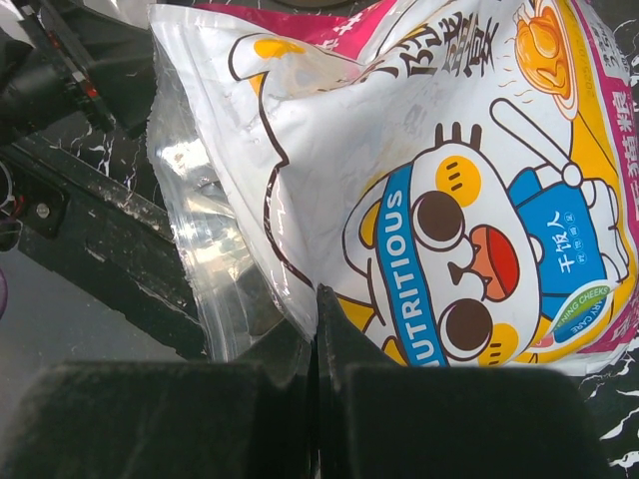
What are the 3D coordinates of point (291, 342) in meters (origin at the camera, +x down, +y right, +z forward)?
(0.023, -0.007, 0.090)

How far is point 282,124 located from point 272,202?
0.083ft

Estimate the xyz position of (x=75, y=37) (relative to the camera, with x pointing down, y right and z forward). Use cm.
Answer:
(-16.8, -20.0, 31.6)

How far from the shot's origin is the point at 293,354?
8.2 centimetres

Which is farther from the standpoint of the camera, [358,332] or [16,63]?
[16,63]

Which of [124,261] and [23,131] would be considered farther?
[124,261]

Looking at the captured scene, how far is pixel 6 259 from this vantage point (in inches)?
21.16

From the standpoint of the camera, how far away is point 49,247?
51.1 centimetres

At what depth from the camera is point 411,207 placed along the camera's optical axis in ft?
0.500

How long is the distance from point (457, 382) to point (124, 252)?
514mm

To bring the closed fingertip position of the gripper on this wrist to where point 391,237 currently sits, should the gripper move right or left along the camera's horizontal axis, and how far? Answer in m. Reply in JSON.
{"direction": "right", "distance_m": 0.029}

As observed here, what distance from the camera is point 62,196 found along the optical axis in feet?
1.594

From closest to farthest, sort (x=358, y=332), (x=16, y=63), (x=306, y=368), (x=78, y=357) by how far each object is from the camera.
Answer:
(x=306, y=368) → (x=358, y=332) → (x=16, y=63) → (x=78, y=357)

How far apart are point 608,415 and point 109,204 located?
22.57 inches

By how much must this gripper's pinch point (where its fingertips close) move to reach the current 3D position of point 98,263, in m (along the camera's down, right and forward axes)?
(0.006, -0.279, 0.343)

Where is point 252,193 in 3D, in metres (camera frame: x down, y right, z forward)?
(-0.013, -0.018, 0.102)

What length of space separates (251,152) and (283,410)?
77 millimetres

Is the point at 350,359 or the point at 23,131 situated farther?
the point at 23,131

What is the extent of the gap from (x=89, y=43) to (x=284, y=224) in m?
0.327

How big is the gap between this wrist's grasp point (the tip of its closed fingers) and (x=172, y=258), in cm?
35.9

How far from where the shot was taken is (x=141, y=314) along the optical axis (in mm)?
485

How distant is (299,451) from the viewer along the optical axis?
0.062m

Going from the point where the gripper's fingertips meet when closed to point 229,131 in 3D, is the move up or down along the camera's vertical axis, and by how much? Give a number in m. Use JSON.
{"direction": "up", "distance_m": 0.051}

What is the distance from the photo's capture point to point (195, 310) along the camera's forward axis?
46.3 centimetres

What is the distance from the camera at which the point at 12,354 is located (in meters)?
0.566

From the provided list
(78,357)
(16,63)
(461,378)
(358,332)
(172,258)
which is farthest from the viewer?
(78,357)

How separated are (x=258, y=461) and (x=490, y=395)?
21mm
